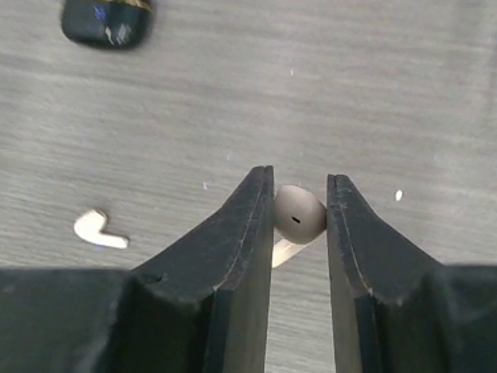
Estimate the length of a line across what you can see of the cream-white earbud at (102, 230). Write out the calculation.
Physical size ~ 3.2 cm
Opposite edges: (78, 218), (128, 243)
Size in the image = sqrt((128 - 78)**2 + (243 - 218)**2) = 56 px
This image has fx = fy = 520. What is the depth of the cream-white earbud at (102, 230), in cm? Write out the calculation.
Distance = focal length * physical size / size in the image = 520 * 3.2 / 56 = 29.7 cm
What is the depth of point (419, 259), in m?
0.086
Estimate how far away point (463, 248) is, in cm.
29.0
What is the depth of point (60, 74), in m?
0.324
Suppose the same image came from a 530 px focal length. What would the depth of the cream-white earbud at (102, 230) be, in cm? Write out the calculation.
Distance = focal length * physical size / size in the image = 530 * 3.2 / 56 = 30.3 cm
